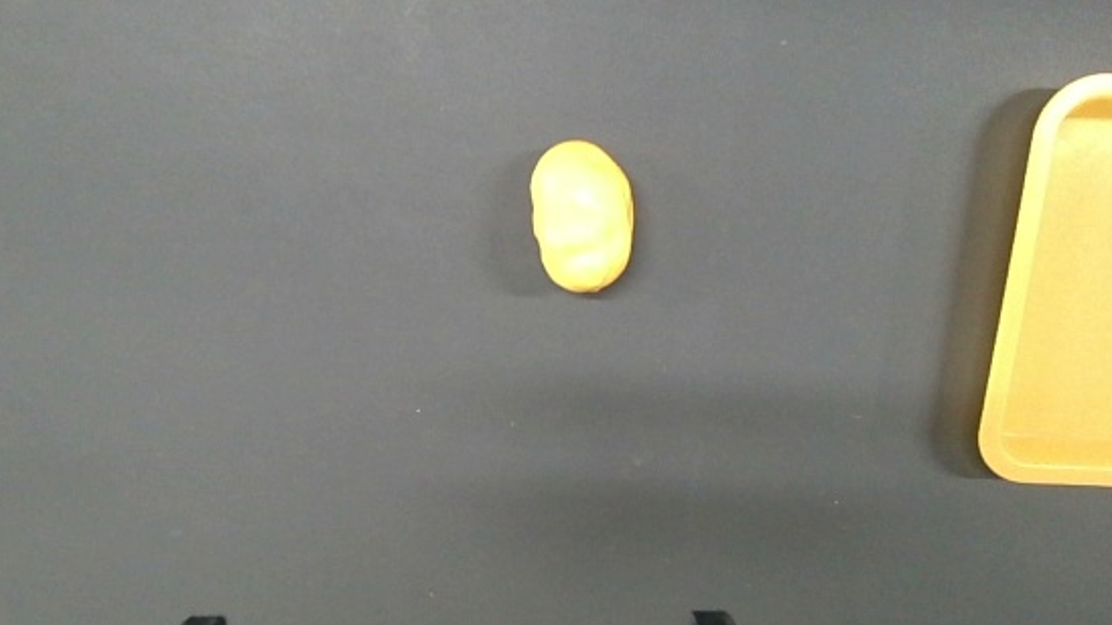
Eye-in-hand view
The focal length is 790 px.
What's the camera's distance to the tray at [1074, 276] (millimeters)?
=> Its depth is about 519 mm.
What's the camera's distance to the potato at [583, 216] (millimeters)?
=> Its depth is about 471 mm.
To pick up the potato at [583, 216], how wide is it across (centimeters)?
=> It's about 6.2 cm across.
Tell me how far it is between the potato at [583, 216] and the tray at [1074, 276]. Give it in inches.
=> The distance is about 13.3 in.
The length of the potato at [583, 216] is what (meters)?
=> About 0.093 m, I think.
